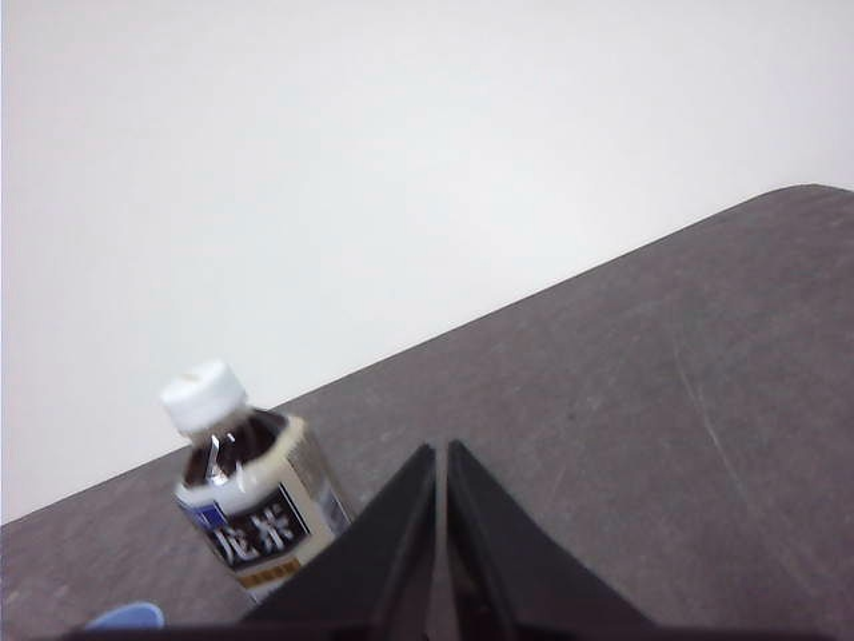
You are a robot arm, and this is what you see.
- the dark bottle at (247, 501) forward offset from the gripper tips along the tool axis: 0.084 metres.
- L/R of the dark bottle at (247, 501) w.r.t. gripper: Left.
